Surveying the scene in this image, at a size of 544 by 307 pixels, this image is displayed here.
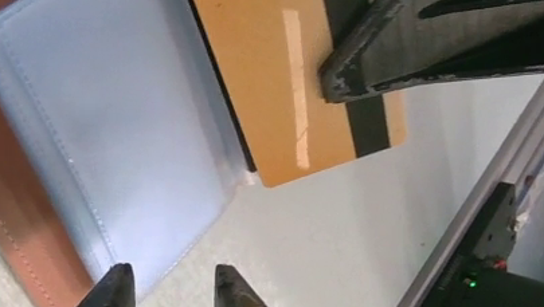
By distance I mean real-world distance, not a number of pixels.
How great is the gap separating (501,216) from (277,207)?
0.867 ft

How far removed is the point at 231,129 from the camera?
202 millimetres

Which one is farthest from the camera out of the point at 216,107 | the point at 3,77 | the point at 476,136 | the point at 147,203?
the point at 476,136

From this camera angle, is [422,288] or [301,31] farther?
[422,288]

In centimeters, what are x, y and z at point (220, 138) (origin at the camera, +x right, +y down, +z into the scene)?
(-1.8, -0.5, 19.8)

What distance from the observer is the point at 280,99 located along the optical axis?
191 mm

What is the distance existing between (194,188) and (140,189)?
0.081 feet

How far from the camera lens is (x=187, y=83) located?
0.18 meters

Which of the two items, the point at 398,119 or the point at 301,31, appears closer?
the point at 301,31

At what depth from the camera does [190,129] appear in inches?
7.24

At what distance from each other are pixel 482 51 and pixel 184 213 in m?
0.10

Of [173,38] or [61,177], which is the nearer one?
[61,177]

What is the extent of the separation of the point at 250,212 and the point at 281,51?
0.08m

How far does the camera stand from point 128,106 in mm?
161

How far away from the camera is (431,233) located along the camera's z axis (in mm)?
389

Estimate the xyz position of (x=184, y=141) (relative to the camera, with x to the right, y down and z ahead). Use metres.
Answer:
(-0.028, -0.004, 0.182)

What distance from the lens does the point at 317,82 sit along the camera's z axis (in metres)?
0.19

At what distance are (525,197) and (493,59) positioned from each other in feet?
1.20

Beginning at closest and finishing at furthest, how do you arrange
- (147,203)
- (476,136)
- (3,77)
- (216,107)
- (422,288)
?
1. (3,77)
2. (147,203)
3. (216,107)
4. (422,288)
5. (476,136)

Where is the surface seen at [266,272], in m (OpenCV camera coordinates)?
(-0.003, 0.052, 0.251)

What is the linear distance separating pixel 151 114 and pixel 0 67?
1.98 inches

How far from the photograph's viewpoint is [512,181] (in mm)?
492

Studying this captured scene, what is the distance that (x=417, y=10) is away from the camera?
175 millimetres
